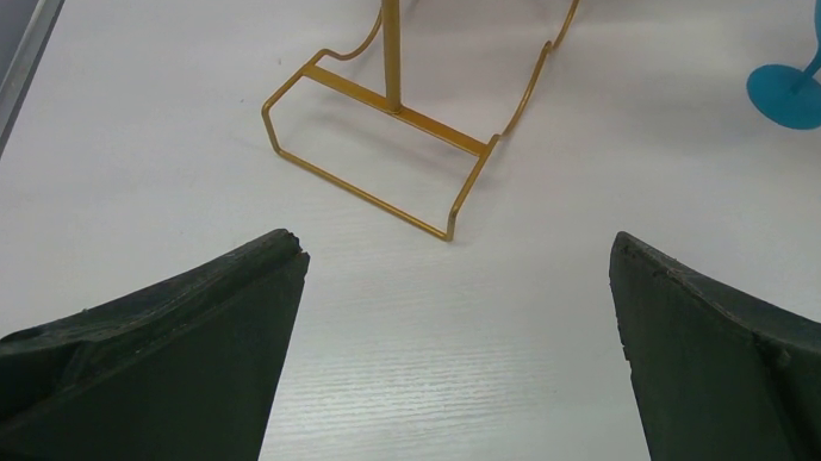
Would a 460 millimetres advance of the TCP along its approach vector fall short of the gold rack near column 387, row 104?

Nope.

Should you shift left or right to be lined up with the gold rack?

Left.

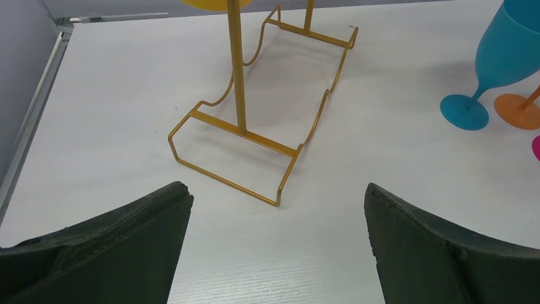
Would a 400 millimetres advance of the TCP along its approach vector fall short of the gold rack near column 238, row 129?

Nope.

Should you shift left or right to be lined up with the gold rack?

Left.

